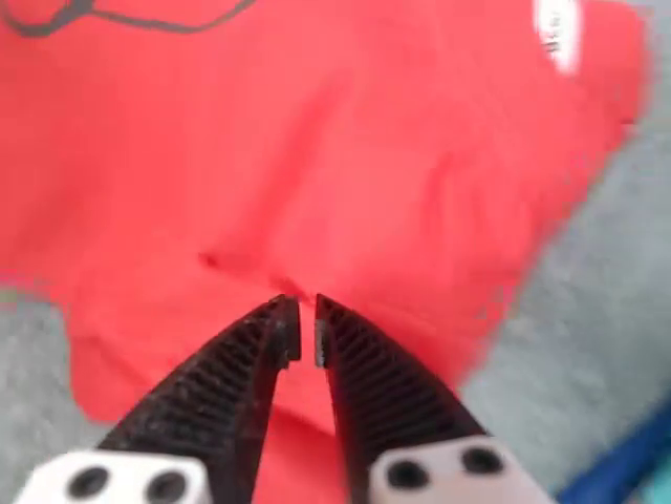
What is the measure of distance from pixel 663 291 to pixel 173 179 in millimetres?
183

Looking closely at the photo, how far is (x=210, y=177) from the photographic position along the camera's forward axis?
0.165 m

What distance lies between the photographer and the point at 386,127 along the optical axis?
0.539 ft

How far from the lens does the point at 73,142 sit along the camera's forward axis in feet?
0.529

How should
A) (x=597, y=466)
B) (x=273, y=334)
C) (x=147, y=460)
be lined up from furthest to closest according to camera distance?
(x=597, y=466) > (x=273, y=334) > (x=147, y=460)

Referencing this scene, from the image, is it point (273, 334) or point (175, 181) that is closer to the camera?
point (273, 334)

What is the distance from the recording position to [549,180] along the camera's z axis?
16.7cm

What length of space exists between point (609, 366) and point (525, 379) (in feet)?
0.107

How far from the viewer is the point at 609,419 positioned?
0.187m

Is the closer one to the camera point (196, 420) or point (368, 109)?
point (196, 420)

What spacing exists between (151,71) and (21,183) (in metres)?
0.059

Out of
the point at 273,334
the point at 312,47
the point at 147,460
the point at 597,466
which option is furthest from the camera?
the point at 597,466

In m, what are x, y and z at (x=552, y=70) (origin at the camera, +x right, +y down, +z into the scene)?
(0.074, -0.059, 0.160)

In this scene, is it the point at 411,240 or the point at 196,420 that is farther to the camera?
the point at 411,240

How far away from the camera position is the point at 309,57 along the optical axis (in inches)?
6.20

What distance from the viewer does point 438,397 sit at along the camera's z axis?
0.306ft

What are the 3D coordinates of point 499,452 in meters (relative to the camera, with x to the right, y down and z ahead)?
(0.028, 0.034, 0.078)

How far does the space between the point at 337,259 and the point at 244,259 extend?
0.032m

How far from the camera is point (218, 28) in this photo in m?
0.156

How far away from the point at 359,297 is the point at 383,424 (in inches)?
3.32

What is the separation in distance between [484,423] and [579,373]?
0.041m

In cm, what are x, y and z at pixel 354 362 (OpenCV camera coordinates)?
(0.6, 2.6, 10.8)

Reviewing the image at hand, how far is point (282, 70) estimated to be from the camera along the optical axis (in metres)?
0.159
